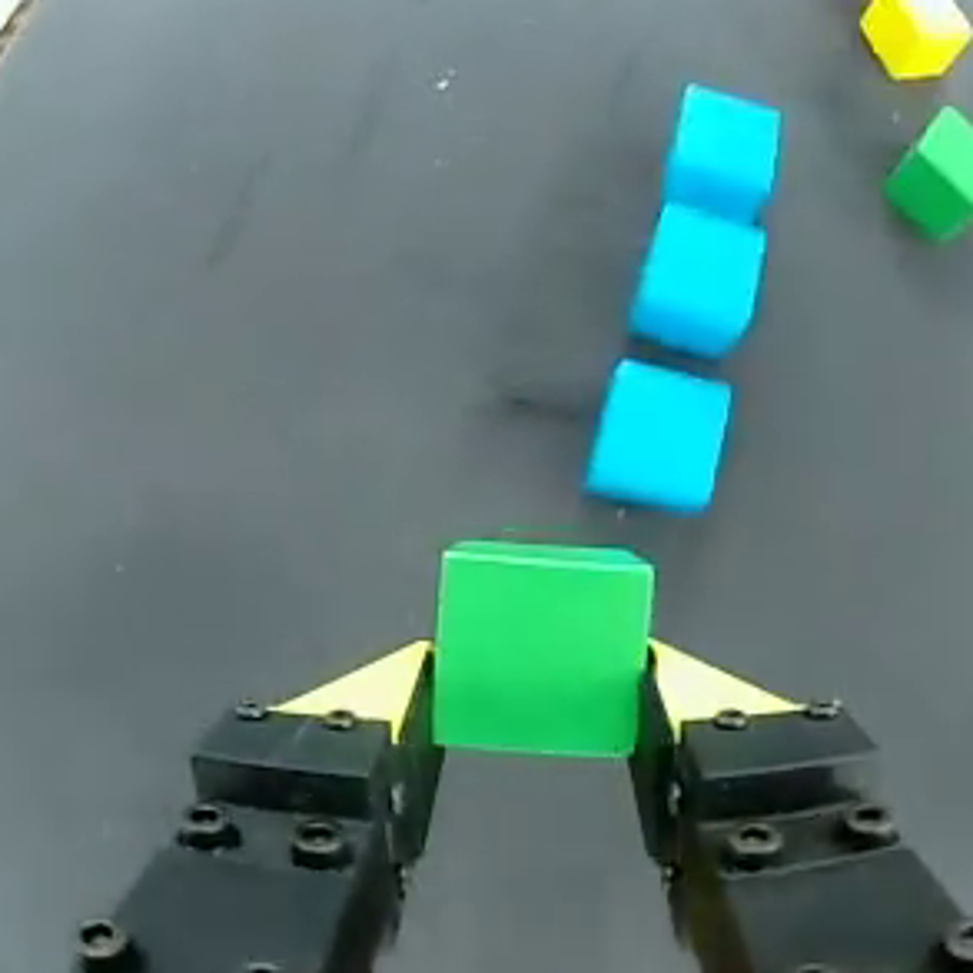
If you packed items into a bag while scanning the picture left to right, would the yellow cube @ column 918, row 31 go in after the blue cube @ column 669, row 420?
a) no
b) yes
b
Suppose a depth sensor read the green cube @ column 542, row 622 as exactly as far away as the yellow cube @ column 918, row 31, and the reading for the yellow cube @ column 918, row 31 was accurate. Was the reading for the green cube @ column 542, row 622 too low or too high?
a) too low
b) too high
b
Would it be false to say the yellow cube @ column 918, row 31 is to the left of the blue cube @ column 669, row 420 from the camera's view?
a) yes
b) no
a
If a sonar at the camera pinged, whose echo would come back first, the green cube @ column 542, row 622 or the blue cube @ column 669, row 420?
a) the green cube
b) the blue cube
a
